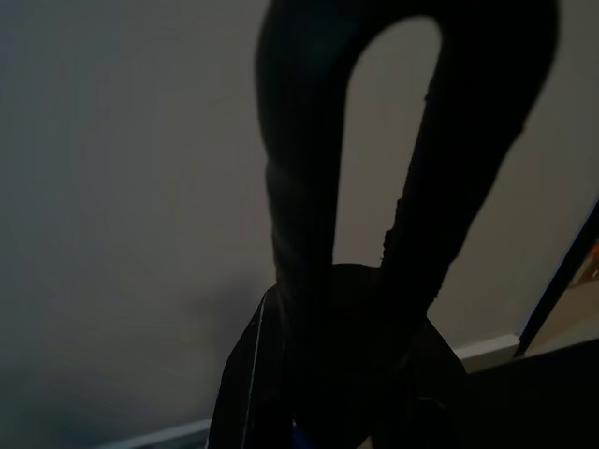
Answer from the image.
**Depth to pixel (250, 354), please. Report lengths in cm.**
7.0

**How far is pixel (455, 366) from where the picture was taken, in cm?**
7.0

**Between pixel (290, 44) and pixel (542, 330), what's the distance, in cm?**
84.8

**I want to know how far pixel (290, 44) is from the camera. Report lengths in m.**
0.039

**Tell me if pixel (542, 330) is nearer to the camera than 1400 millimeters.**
yes

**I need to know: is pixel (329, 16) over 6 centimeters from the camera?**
no

